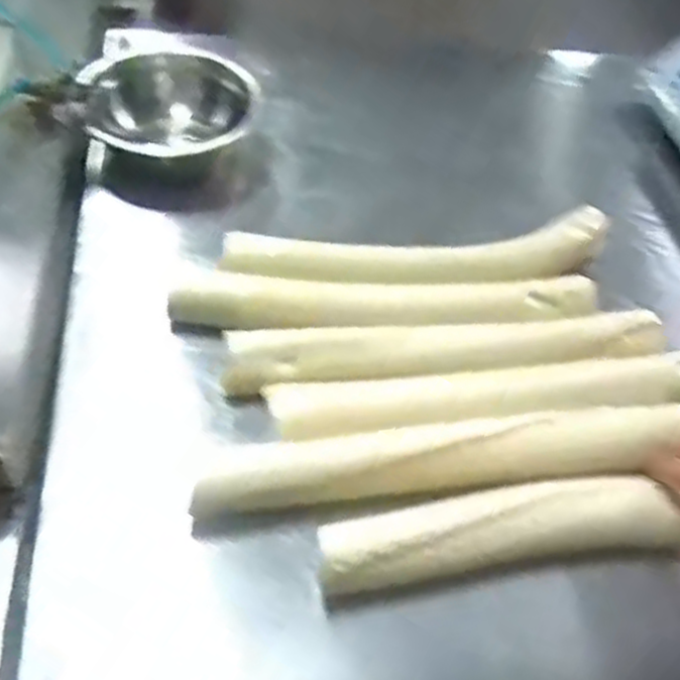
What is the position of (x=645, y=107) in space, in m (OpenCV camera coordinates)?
(0.384, -0.292, 0.972)

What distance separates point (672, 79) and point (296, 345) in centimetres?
66.2

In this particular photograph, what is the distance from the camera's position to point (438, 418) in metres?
0.603

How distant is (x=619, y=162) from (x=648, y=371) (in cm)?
44.1

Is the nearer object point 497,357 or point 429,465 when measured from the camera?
point 429,465

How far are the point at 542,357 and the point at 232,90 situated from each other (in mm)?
408

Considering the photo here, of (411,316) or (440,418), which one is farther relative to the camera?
(411,316)

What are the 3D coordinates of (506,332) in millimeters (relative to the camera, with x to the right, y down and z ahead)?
(143, -6, 687)

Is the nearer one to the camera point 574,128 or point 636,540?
point 636,540

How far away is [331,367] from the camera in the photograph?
0.648 metres

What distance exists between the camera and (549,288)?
27.06 inches

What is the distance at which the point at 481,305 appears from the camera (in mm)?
687

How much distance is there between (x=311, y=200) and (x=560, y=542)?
0.431 meters

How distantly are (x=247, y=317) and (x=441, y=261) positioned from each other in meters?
0.179

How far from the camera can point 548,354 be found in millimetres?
692

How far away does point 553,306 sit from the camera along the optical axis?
0.685 meters

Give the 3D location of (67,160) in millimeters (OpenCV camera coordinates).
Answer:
(-242, -160, 731)

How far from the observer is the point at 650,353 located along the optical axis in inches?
26.82

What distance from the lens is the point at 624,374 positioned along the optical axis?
64.0cm

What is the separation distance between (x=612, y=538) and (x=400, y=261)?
0.290 meters

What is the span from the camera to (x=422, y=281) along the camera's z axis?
0.716 m

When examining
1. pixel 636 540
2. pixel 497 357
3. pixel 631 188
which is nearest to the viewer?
pixel 636 540

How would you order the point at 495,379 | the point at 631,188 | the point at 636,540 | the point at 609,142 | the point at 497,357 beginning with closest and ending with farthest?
the point at 636,540 → the point at 495,379 → the point at 497,357 → the point at 631,188 → the point at 609,142
